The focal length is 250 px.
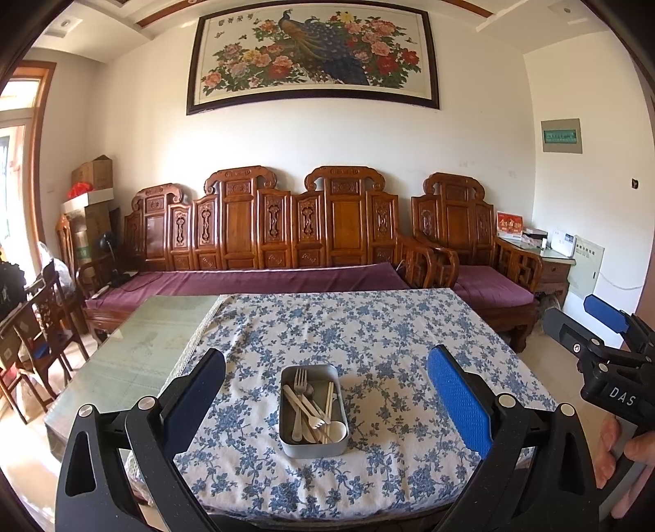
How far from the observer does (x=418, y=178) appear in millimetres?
1583

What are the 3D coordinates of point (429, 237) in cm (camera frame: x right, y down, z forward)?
(70.5, -28.4, 162.1)

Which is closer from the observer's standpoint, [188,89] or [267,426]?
[267,426]

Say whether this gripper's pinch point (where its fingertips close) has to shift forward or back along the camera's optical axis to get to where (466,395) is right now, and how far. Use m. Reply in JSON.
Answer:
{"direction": "back", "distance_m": 0.054}

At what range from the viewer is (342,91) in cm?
134.7

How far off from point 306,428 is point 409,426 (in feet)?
0.686

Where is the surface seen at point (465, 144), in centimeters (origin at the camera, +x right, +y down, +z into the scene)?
(103.3, -100.2, 147.8)

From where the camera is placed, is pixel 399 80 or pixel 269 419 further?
pixel 399 80

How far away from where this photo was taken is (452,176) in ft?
5.053

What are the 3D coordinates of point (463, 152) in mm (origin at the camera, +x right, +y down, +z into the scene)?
(1010, -940, 1503)

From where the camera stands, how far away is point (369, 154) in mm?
1531

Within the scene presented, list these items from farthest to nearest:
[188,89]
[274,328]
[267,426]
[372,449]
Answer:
[188,89] > [274,328] > [267,426] > [372,449]

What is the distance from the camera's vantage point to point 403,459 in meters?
0.357

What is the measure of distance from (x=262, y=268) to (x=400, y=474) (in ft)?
4.822

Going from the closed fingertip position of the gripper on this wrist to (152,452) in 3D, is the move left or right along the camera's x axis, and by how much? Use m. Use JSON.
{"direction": "left", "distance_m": 0.049}

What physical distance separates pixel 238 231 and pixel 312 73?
1221 mm

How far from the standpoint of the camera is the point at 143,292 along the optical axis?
1234 mm

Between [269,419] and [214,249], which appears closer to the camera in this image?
[269,419]

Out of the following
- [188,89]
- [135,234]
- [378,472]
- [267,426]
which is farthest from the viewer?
[135,234]

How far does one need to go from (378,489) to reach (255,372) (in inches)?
15.99

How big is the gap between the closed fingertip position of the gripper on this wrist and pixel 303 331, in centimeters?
64.7

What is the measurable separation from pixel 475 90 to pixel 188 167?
7.477ft

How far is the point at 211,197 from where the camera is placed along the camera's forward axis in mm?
1545

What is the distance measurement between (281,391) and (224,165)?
62.18 inches

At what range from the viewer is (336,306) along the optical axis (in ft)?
2.970

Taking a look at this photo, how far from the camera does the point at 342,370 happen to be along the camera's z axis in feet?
1.965

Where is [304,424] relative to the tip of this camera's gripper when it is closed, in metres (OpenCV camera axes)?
(-0.043, 0.248, 0.296)
